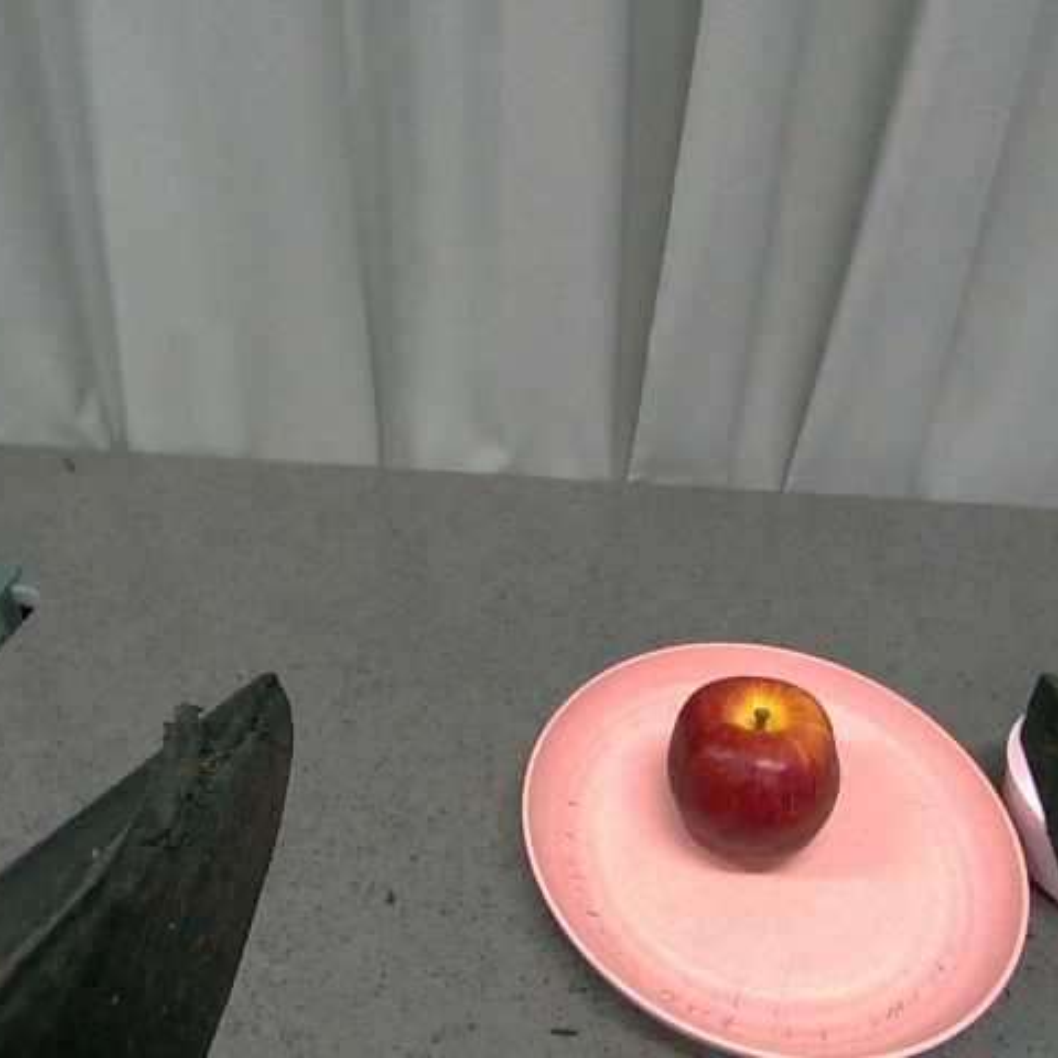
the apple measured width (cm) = 7
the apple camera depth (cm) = 37
